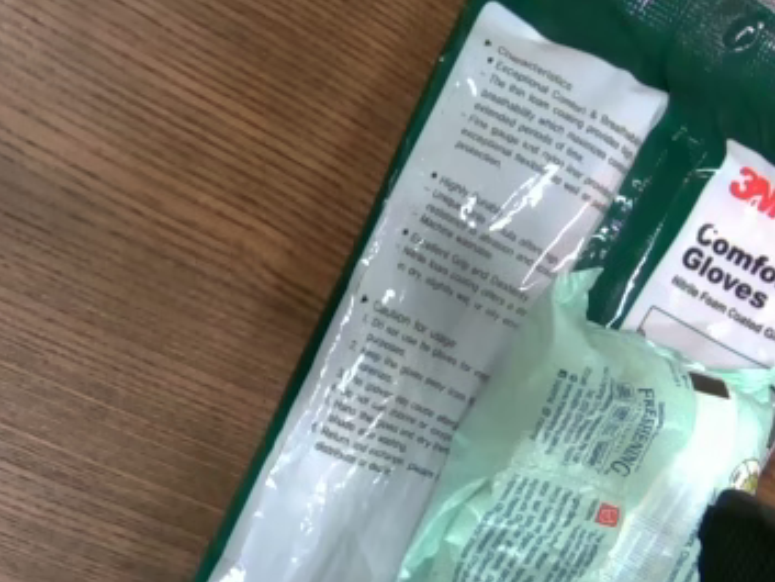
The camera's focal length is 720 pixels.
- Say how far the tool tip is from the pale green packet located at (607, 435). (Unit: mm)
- Measured from the fingertips, the pale green packet located at (607, 435) is 80 millimeters away.
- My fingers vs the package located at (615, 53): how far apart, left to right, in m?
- With respect to the gripper tips, the lateral displacement of the package located at (615, 53) is 0.071 meters to the right.
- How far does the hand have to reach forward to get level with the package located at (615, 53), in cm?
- Only counting the approach direction, the package located at (615, 53) is forward of the fingertip plane by 11.6 centimeters.
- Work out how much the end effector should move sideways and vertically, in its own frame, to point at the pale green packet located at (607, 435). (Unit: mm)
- In the gripper frame, pointing the fingers straight at the pale green packet located at (607, 435) calls for a shift of 58 millimeters to the right and 23 millimeters down.
